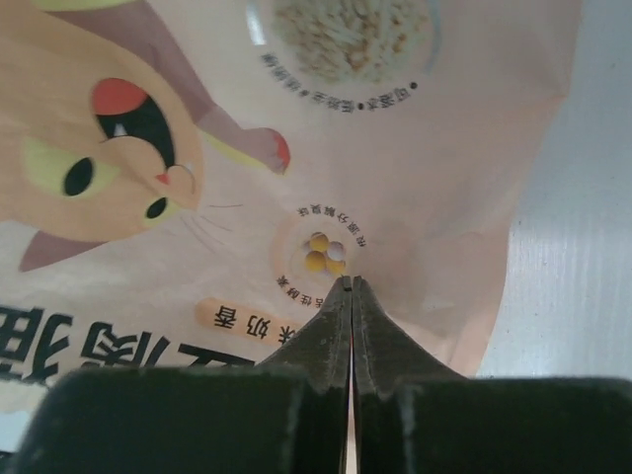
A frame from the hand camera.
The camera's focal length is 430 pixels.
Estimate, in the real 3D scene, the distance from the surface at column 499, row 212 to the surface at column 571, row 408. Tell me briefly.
Just about 117 mm.
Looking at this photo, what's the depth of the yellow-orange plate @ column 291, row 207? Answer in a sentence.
There isn't a yellow-orange plate in this view.
